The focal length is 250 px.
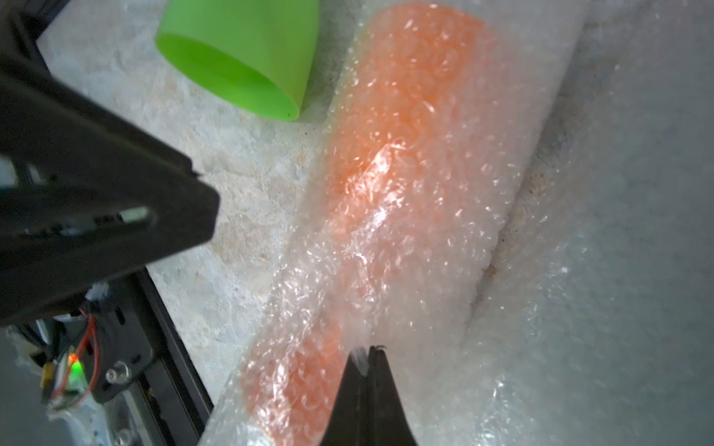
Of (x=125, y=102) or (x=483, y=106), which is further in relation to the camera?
(x=125, y=102)

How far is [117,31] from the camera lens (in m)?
0.254

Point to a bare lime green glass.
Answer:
[239, 61]

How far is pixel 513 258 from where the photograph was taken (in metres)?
0.150

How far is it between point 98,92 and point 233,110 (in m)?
0.171

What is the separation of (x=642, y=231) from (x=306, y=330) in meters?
0.184

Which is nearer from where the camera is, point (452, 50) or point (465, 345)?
point (452, 50)

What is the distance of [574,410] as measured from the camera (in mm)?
137

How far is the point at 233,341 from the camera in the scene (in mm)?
192

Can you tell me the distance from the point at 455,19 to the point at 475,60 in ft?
0.052

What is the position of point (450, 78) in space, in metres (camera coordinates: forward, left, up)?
(0.097, -0.034, 0.051)

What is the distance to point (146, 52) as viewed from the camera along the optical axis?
0.242 meters

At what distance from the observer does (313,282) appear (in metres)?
0.108

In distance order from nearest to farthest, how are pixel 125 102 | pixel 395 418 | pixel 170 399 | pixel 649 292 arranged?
pixel 395 418, pixel 649 292, pixel 170 399, pixel 125 102

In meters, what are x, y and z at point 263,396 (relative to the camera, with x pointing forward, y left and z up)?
(0.105, 0.042, -0.069)

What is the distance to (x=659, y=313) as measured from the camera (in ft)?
0.436

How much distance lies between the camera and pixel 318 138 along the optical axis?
0.617 ft

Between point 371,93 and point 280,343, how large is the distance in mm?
106
